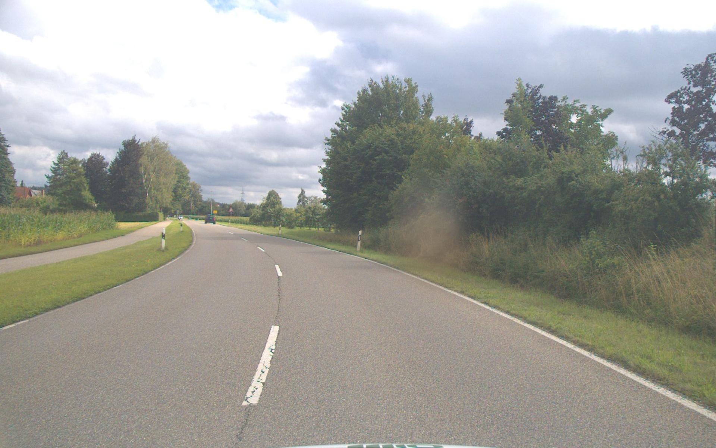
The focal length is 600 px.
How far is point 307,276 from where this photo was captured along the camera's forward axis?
16.8m

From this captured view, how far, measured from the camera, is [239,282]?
15437 mm

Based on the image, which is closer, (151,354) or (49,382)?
(49,382)

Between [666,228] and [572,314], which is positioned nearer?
[572,314]

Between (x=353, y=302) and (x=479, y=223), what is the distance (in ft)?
31.9

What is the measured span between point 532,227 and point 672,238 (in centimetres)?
480

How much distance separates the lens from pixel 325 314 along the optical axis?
1021 centimetres

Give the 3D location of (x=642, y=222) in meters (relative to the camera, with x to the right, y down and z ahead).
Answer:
(6.37, 0.04, 13.77)

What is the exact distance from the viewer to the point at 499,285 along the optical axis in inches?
603

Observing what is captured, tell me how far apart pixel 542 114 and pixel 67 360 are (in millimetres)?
34852

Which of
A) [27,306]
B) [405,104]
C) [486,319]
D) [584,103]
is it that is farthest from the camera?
[405,104]

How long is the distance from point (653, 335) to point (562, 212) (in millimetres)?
9116

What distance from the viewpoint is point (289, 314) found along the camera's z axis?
1012cm

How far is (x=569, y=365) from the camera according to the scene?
6.57 meters

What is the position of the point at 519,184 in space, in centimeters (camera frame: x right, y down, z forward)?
(464, -102, 1797)

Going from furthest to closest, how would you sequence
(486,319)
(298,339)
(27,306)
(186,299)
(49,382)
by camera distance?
(186,299), (27,306), (486,319), (298,339), (49,382)

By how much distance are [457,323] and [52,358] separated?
551 cm

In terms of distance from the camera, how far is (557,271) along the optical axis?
1358cm

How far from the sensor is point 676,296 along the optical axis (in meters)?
9.71

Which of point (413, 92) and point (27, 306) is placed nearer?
point (27, 306)

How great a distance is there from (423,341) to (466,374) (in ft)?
5.79

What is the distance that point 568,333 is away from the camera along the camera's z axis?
819 centimetres

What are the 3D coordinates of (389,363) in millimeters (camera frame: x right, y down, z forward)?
(287, 1505, 6635)
